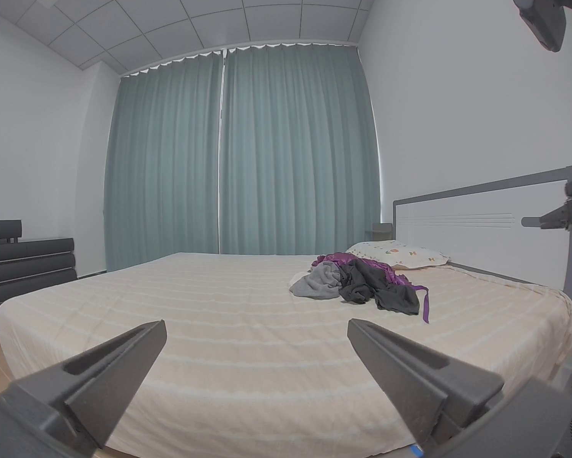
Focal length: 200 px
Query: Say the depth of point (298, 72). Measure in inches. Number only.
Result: 76.5
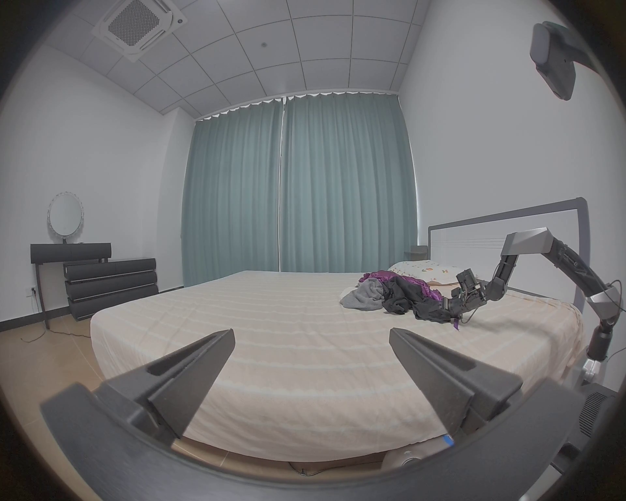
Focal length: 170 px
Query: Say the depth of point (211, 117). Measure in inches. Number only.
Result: 83.9
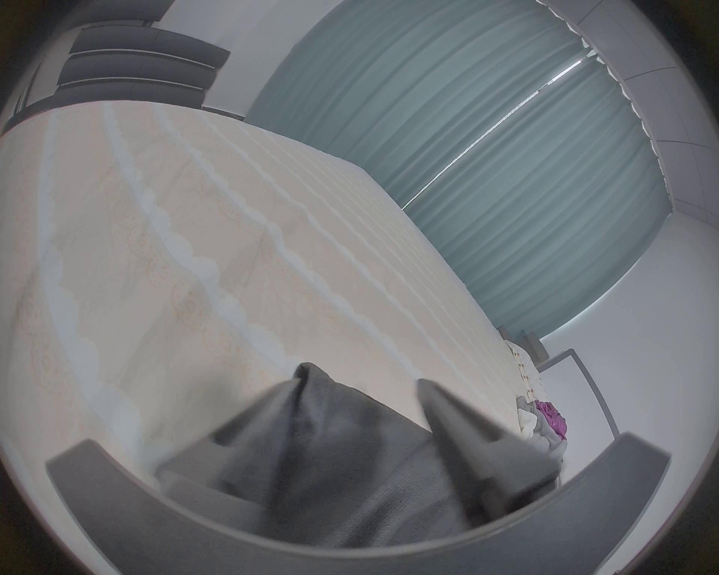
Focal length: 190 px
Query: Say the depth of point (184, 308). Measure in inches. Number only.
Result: 3.1
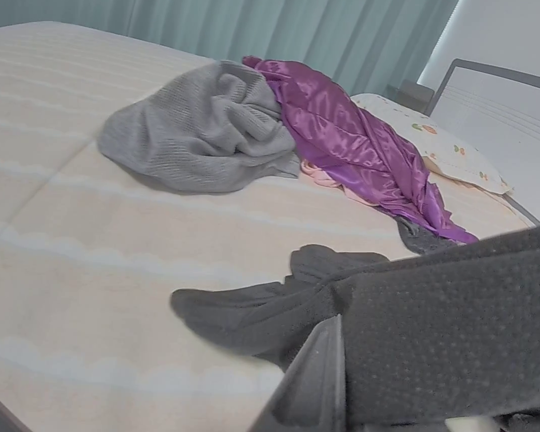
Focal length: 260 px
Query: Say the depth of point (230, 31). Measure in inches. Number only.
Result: 48.1
